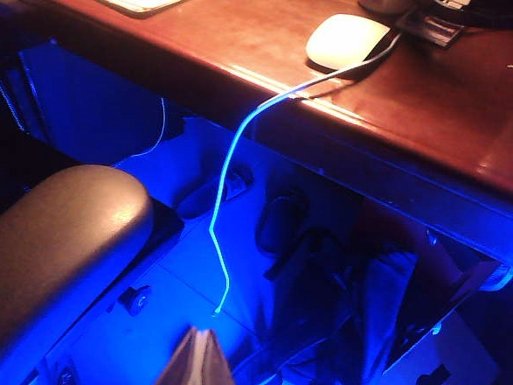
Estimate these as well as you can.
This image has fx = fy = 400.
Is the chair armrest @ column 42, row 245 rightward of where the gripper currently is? No
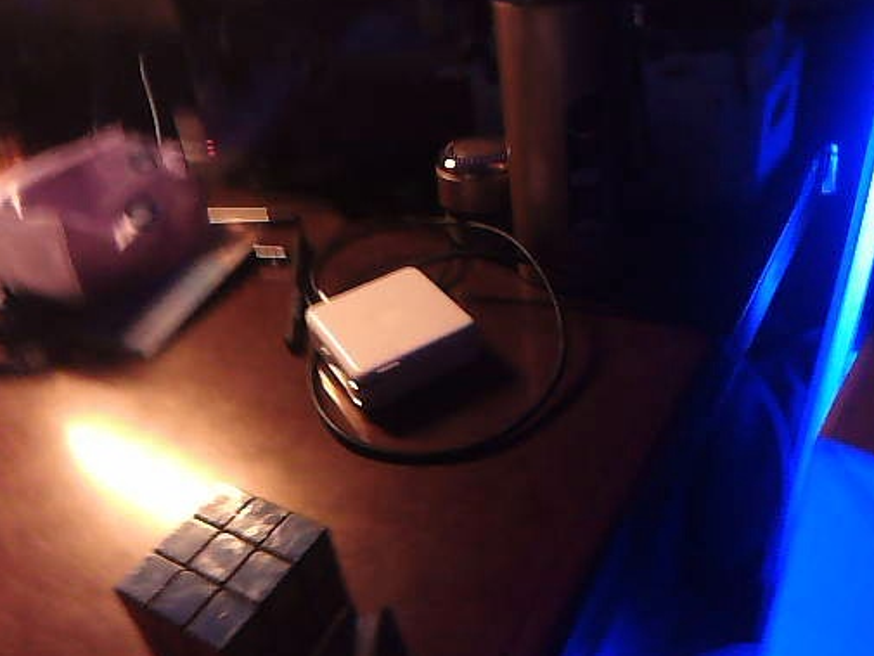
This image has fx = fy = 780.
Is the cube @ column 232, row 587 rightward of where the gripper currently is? No
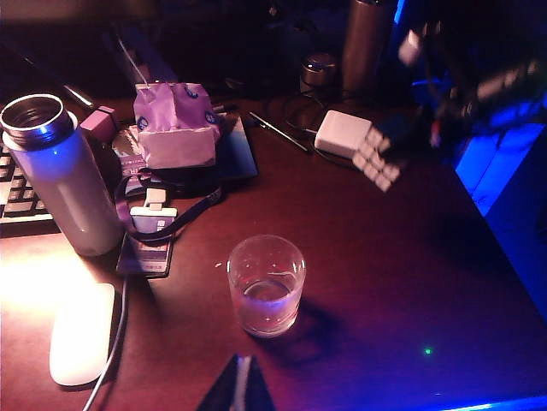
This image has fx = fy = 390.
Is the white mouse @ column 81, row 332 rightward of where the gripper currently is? No
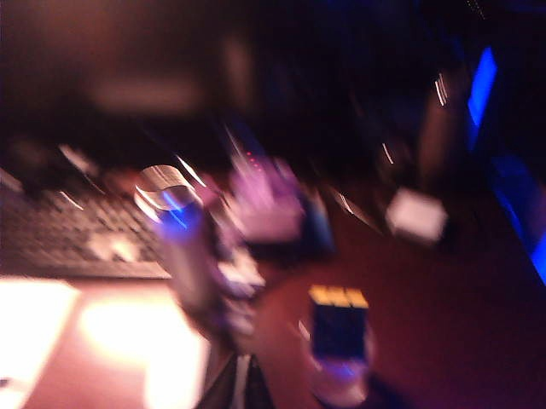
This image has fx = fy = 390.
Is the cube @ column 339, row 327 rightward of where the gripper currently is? Yes
